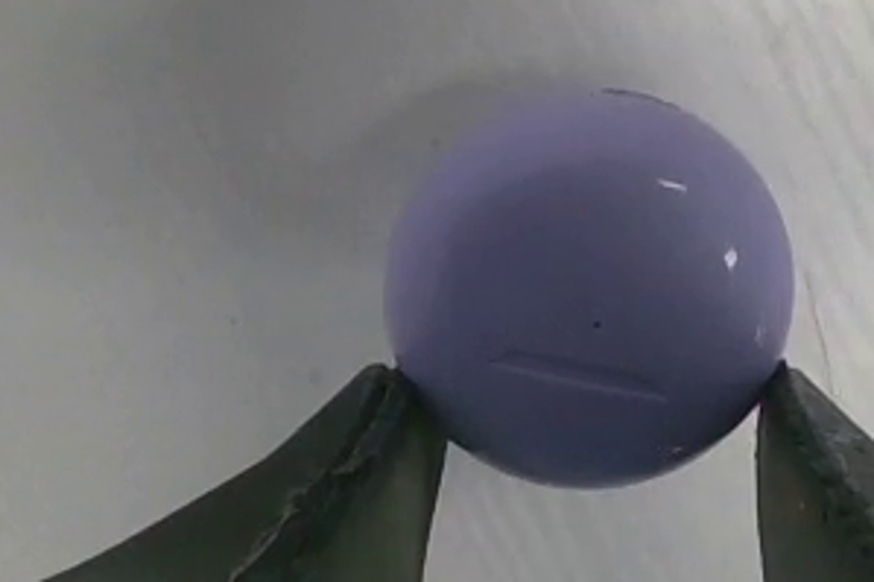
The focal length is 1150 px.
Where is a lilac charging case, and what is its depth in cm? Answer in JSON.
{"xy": [591, 273], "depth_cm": 12.7}
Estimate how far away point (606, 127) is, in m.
0.127
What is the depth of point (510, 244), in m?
0.126
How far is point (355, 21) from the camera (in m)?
0.161
